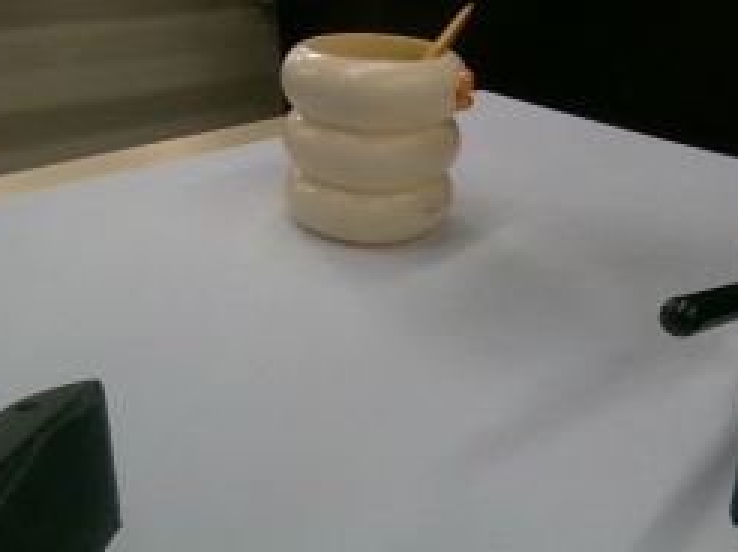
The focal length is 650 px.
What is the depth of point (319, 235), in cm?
38.4
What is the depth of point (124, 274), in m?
0.336
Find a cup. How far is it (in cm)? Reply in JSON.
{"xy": [376, 97], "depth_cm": 32.4}
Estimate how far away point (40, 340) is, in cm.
28.7
